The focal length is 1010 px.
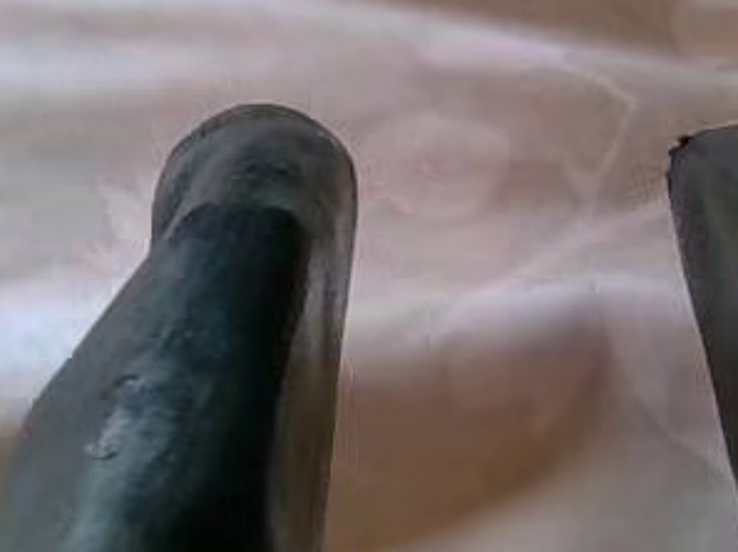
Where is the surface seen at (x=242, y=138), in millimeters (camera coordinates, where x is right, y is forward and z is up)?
(-11, 90, 12)

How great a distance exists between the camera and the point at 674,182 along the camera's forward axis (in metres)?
0.119

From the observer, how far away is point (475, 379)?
0.440 feet

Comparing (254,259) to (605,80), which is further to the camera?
(605,80)

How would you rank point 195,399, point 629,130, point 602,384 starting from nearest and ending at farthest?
point 195,399
point 602,384
point 629,130

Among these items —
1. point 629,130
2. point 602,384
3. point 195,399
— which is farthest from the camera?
point 629,130

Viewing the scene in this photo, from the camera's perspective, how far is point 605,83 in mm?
171

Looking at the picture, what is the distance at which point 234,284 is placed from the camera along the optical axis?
0.068 metres

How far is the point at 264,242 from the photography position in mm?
72

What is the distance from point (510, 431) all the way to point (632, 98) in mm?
69

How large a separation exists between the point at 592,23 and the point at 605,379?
0.077 m

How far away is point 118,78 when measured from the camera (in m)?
0.173

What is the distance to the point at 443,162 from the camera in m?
0.168

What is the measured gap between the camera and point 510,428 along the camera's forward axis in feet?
0.433

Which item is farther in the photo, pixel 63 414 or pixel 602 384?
pixel 602 384

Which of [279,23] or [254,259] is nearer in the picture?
[254,259]

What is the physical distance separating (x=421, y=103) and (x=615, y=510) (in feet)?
0.261

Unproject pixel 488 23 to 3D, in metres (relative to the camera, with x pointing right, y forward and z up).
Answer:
(0.022, 0.182, 0.047)

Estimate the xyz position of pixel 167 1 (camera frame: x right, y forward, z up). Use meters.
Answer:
(-0.037, 0.186, 0.051)

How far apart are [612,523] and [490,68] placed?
0.085 metres

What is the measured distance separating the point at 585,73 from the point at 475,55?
2.0 cm

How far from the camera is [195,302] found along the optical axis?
67 millimetres

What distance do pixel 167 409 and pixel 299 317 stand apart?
1.2 centimetres
